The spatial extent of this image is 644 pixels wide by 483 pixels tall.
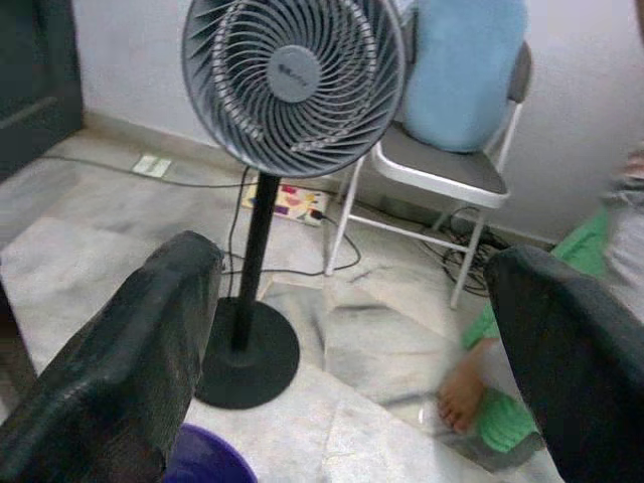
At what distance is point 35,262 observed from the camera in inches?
38.27

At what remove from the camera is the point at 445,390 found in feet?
3.167

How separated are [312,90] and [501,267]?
0.426m

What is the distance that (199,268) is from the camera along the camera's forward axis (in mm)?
82

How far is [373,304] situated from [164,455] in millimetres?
1102

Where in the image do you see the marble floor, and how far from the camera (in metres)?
(121,211), 1.163 metres

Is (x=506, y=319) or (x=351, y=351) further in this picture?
(x=351, y=351)

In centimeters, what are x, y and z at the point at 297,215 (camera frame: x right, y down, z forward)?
(-8.1, -7.8, 135.3)

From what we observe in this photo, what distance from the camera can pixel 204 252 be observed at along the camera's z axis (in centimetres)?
8.9

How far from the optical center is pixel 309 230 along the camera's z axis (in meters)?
1.323

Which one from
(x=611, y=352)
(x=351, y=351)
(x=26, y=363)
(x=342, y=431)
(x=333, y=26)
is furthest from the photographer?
(x=351, y=351)

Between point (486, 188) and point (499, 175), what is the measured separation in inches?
4.64

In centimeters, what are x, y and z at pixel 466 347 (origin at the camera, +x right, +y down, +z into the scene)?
(39.1, 29.2, 111.4)

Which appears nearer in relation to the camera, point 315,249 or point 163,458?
point 163,458

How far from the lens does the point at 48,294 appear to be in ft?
3.019

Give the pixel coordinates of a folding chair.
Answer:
(443, 166)

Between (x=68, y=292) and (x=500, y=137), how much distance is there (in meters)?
1.203

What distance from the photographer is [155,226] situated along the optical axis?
45.29 inches

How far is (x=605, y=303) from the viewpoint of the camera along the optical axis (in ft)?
0.225
